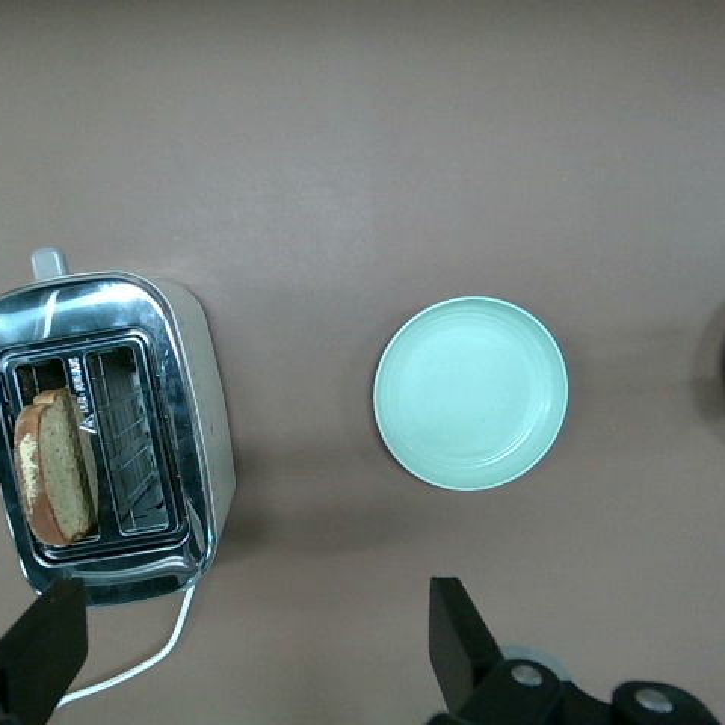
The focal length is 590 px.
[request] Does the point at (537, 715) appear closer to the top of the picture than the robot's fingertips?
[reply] no
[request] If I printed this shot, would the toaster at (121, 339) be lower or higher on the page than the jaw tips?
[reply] higher
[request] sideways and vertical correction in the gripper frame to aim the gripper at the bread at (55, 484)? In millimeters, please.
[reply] left: 154mm and down: 36mm
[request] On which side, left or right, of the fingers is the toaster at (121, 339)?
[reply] left
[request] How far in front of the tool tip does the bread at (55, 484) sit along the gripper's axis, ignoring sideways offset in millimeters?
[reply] 229mm
